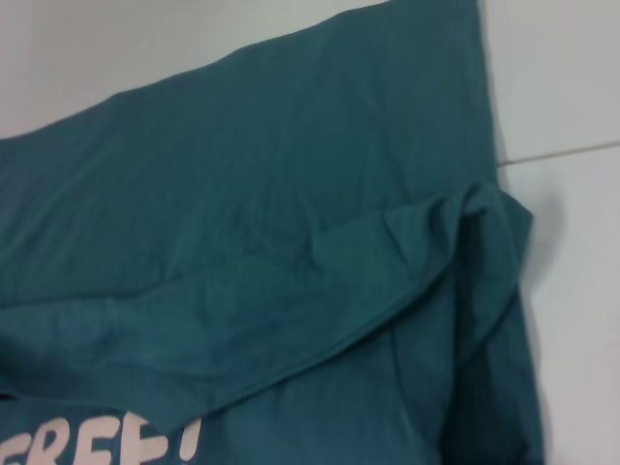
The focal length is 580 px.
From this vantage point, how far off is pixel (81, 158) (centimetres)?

57.9

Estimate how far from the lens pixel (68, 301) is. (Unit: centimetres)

46.6

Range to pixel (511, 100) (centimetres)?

37.9

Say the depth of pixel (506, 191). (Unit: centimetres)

34.4

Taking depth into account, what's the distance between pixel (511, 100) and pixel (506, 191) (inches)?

2.8

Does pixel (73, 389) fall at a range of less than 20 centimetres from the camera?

no

